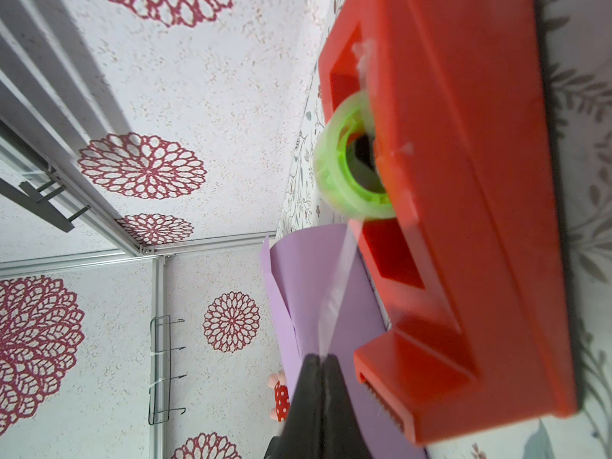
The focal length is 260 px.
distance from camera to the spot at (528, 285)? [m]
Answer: roughly 0.080 m
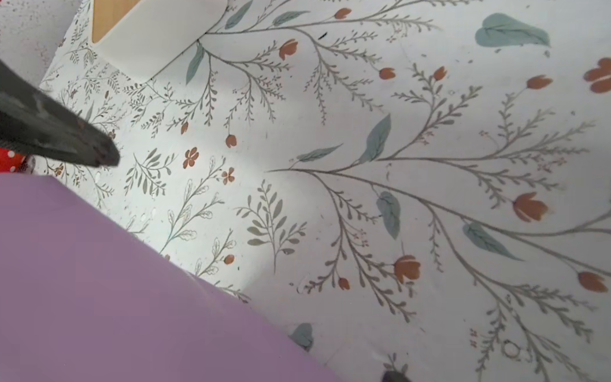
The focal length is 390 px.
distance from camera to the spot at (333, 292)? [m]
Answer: roughly 0.208 m
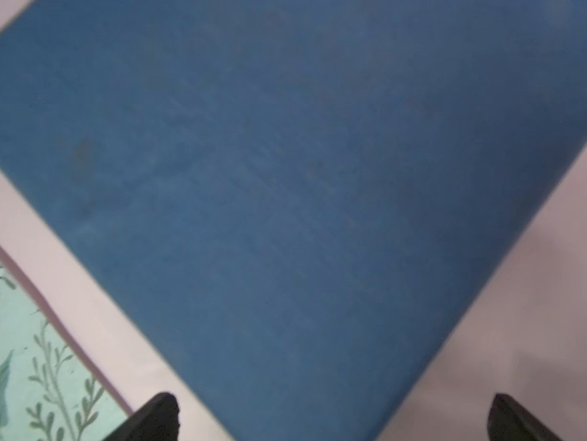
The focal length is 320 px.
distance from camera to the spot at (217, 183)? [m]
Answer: roughly 0.079 m
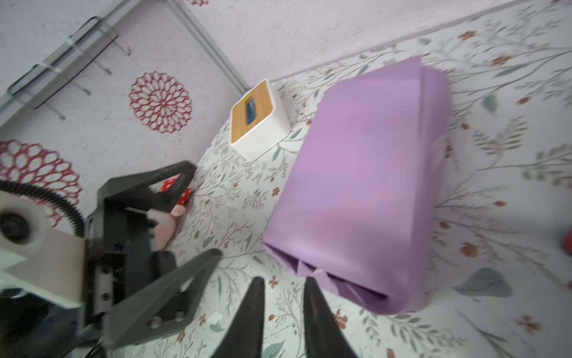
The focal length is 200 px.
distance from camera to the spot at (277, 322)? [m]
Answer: roughly 0.233 m
